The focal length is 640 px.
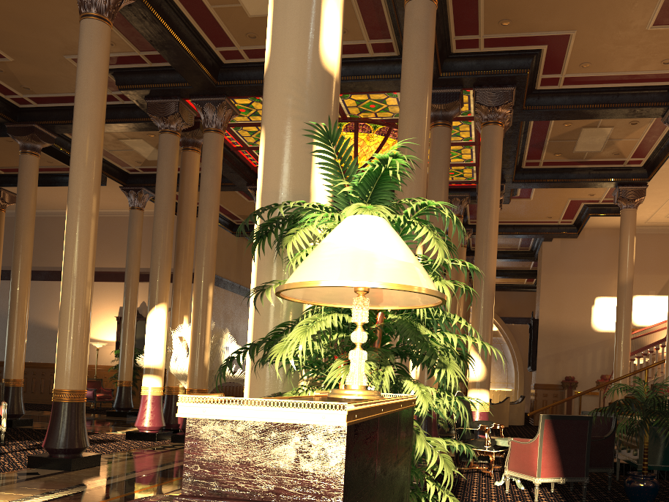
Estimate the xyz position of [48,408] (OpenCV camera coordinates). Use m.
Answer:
(-8.19, 4.55, 18.41)

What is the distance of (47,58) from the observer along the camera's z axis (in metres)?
11.4

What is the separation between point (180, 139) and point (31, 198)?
129 inches

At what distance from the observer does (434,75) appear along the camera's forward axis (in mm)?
10286

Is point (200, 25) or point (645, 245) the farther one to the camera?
point (645, 245)

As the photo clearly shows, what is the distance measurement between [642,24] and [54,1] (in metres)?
8.07

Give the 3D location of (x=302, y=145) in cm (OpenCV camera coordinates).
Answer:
(-14, -45, 292)

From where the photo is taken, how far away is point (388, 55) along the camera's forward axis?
10398 mm

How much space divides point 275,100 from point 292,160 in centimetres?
29

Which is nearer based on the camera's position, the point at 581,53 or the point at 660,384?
the point at 660,384

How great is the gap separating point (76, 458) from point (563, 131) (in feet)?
33.9

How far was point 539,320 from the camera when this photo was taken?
1989 cm

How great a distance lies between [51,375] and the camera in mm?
20807

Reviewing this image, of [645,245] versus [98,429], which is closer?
[98,429]

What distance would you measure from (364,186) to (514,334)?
29.9 metres

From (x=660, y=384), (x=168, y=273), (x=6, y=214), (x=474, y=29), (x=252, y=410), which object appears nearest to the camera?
(x=252, y=410)

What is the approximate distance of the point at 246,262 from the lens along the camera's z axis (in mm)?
23161

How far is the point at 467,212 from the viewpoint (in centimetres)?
1872

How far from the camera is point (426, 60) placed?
731 cm

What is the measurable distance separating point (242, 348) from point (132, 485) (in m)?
4.76

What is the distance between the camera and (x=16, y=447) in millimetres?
9172

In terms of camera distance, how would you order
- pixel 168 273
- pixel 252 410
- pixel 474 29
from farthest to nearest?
pixel 168 273 → pixel 474 29 → pixel 252 410

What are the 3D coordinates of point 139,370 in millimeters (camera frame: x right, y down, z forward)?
(-6098, 3776, 20136)
